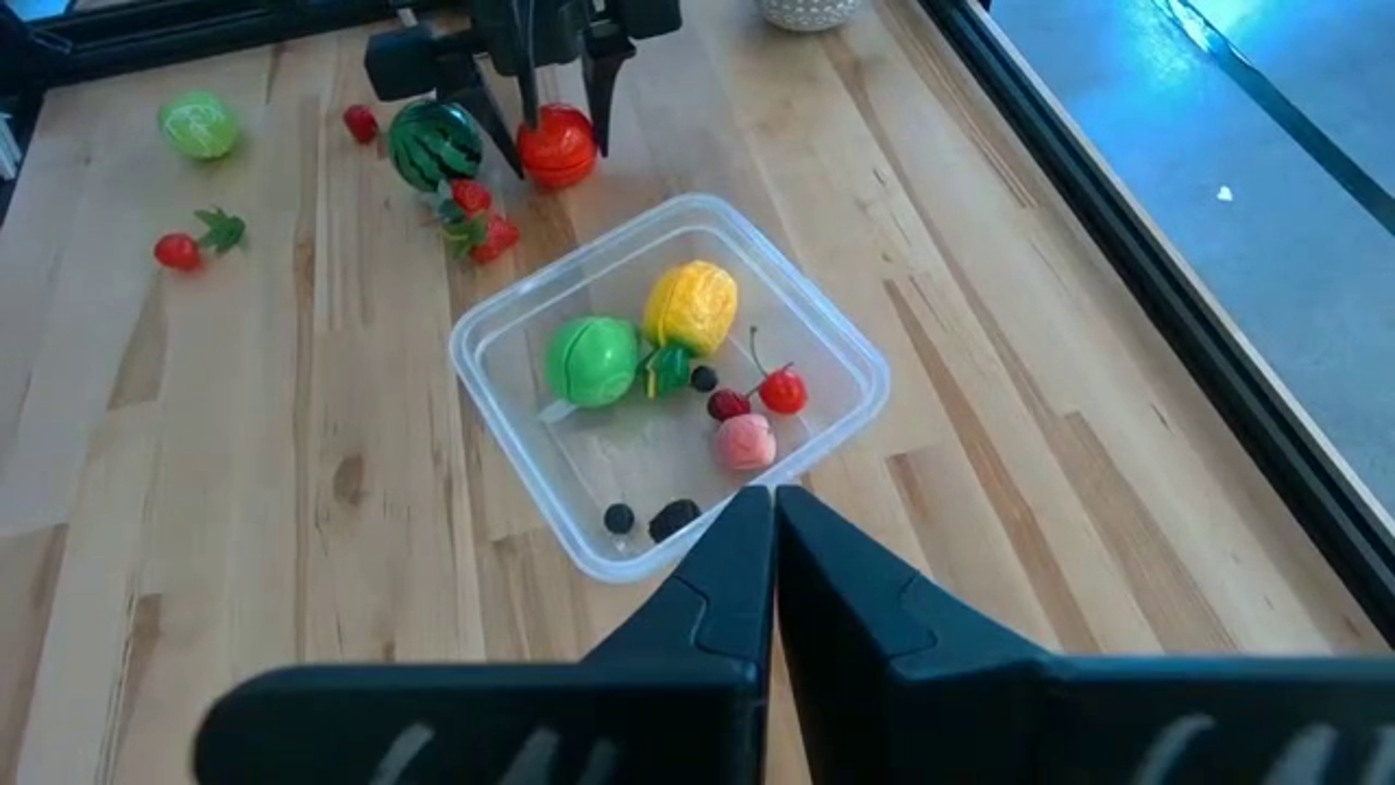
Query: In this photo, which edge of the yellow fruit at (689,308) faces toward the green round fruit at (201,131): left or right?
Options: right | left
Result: left
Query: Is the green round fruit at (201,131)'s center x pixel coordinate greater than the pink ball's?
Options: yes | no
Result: no
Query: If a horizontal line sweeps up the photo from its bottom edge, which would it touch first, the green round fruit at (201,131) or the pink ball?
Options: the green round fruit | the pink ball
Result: the pink ball
